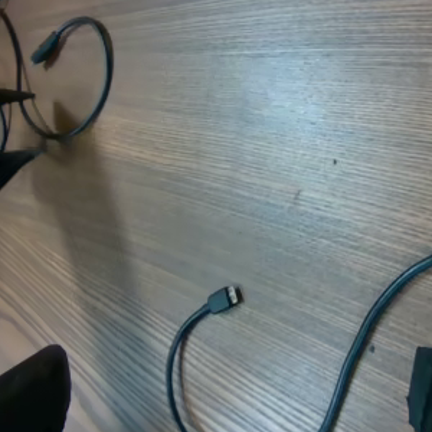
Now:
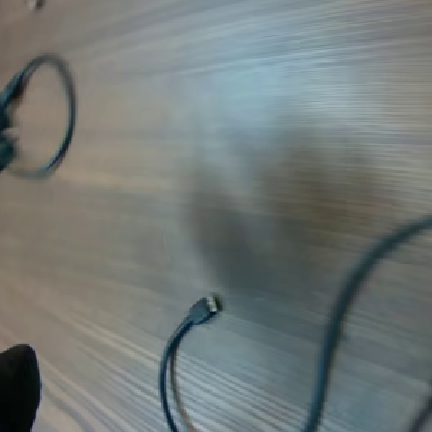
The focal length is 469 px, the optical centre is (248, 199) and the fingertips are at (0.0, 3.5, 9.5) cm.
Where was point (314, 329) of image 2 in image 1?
[340, 335]
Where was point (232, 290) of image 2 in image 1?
[254, 282]
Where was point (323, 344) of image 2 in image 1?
[349, 353]
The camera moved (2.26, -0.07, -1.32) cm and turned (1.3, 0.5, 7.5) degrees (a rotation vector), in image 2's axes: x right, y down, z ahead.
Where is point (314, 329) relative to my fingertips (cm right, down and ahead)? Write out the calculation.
In image 1: (340, 335)
Lens distortion: small
Without the rotation = (340, 335) rotated by (-1.3, -0.5, -7.5) degrees = (354, 333)
Shift in x = 354 − 314 = 40 px
Pixels from centre = 354 − 248 = 106 px
Depth = (focal length × move right − pixels from centre × move ahead) / shift = (469 × 2.26 − 106 × (-1.32)) / 40 = (1059.94 − (-139.92)) / 40 = 1199.86 / 40 = 30.0 cm
Right of the camera = (x − centre x) × depth / focal length = (314 − 248) × 30.0 / 469 = 4.2 cm
Down from the camera = (y − centre y) × depth / focal length = (329 − 199) × 30.0 / 469 = 8.3 cm
From the fingertips = (right, down, depth) − fingertips = (4.2, 8.3, 30.0) − (0.0, 3.5, 9.5) = (4.2, 4.8, 20.5) cm
Is that point where the fingertips would close? no
